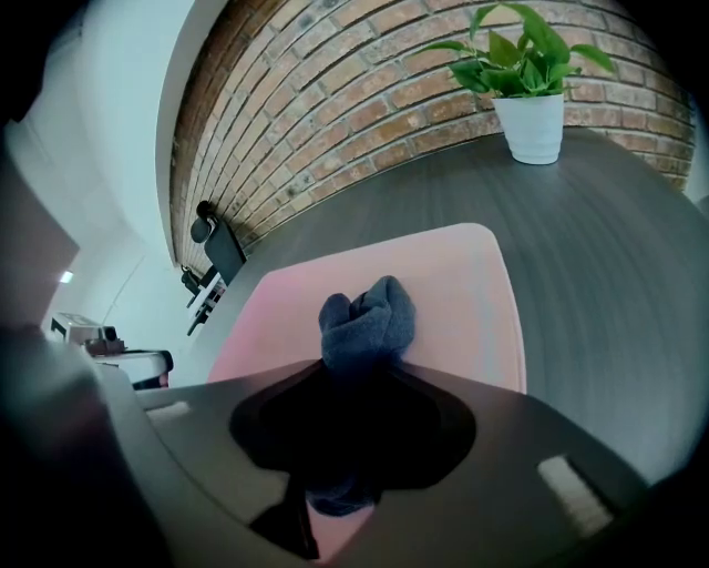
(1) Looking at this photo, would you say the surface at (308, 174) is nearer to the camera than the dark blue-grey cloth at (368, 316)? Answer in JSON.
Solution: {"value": false}
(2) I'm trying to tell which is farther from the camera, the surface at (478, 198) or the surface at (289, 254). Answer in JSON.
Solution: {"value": "surface at (289, 254)"}
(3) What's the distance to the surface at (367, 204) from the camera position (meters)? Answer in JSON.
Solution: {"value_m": 0.324}
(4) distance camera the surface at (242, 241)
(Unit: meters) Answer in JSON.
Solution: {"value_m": 0.976}
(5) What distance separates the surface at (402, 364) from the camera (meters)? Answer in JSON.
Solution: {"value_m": 0.087}
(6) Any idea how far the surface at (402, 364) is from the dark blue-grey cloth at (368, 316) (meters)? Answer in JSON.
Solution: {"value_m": 0.035}
